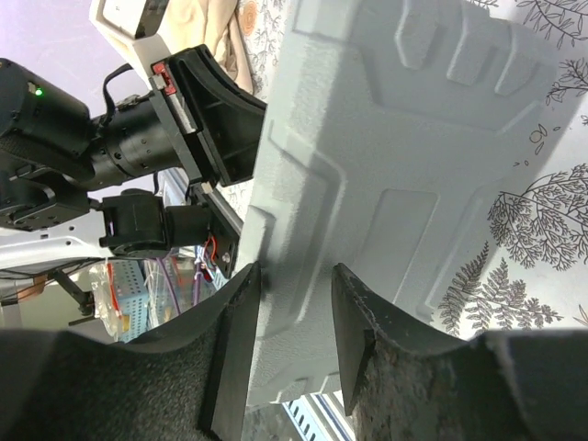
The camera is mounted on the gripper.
**Which is the far one, the point at (38, 63) or the point at (170, 132)?**
point at (38, 63)

**what is distance of the point at (515, 283) to the camera
Answer in mm.**
200

**Estimate the real-world distance between the point at (197, 143) and the point at (38, 63). Answer in mm.**
516

**How far back from the lens is the point at (371, 96)? Answer in mm.**
120

**How far is the point at (197, 143) from me, looking through this camera? Answer in mm.**
262

**Compared with the point at (194, 128), is the point at (219, 210) closer to the camera? Return a boolean.**
false

